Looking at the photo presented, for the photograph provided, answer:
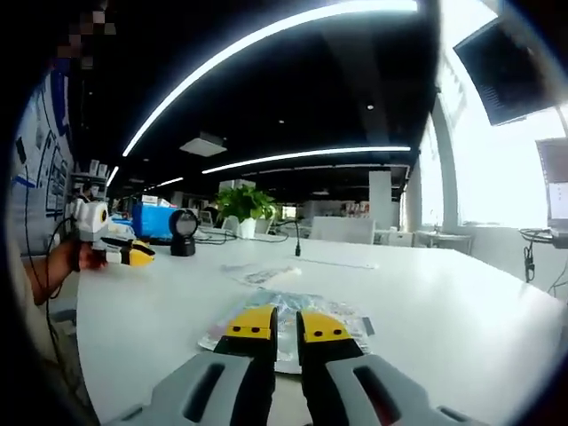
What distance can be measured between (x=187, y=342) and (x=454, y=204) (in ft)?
7.84

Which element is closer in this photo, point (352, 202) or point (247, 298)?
point (247, 298)

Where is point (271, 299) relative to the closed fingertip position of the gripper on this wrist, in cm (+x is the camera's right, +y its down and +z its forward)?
(-4.4, 5.8, 11.7)

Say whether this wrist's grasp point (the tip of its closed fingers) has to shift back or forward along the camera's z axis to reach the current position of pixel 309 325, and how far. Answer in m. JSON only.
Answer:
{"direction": "back", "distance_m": 0.040}

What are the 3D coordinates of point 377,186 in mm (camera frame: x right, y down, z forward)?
(2405, -918, 5018)

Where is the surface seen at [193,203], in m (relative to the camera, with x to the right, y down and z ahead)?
(-3.026, -0.450, 5.101)

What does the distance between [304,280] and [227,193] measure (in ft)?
2.61

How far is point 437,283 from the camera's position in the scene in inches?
11.58

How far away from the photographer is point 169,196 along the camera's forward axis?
5.08 metres

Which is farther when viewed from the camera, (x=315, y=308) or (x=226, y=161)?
(x=226, y=161)

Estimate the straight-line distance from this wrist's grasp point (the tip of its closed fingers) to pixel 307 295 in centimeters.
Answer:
14.8

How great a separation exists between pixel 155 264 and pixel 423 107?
357.0 cm

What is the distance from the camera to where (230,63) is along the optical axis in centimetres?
169.0

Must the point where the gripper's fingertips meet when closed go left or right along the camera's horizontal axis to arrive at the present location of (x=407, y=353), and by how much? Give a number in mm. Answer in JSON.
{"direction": "right", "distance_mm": 101}

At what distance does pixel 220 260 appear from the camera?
47.8 centimetres

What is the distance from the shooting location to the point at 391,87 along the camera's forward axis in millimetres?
1918

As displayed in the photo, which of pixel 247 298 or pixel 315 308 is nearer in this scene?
pixel 315 308

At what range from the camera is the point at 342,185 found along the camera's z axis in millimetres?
5053

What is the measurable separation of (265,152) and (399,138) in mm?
3129

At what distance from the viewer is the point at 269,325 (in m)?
0.08

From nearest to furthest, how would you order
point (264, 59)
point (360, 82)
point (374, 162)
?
point (264, 59) < point (360, 82) < point (374, 162)

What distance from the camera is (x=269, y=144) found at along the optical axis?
13.277 ft

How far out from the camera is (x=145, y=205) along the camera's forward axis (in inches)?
24.78

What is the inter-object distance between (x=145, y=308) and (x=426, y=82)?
320.0 cm

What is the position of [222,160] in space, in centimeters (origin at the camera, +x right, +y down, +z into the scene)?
(-196.8, -159.9, 471.7)

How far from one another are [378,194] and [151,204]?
536.1 centimetres

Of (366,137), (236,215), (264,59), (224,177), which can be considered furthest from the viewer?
(224,177)
